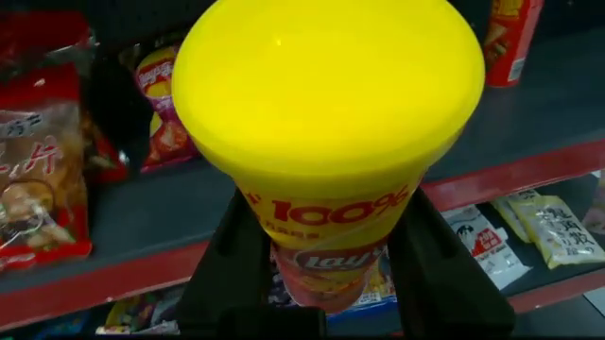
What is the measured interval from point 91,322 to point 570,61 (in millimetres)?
1132

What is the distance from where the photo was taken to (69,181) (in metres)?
0.378

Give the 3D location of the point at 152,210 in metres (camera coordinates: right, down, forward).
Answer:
(-0.188, 0.042, 0.388)

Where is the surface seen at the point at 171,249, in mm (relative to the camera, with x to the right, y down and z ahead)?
(-139, 78, 329)

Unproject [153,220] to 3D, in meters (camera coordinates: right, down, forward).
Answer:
(-0.178, 0.053, 0.370)

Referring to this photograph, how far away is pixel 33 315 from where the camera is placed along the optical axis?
331mm

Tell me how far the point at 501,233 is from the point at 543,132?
1.386 feet

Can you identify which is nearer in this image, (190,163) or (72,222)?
(72,222)

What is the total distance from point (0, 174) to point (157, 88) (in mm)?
206

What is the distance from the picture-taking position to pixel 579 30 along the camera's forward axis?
0.613 metres

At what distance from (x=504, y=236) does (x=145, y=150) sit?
0.789 meters

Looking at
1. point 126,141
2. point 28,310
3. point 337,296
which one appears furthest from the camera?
point 126,141

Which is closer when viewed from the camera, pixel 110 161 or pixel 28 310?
pixel 28 310

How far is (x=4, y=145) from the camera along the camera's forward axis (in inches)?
14.85

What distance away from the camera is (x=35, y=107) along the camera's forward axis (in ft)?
1.310

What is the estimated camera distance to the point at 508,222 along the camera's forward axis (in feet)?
2.489

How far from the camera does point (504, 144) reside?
1.223 feet

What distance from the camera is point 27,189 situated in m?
0.350

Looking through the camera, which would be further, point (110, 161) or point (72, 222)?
point (110, 161)

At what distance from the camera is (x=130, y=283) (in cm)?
33.2

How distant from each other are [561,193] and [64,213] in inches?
41.44

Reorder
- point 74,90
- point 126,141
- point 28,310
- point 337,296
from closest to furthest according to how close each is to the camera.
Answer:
point 337,296 → point 28,310 → point 74,90 → point 126,141

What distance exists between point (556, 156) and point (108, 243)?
528mm
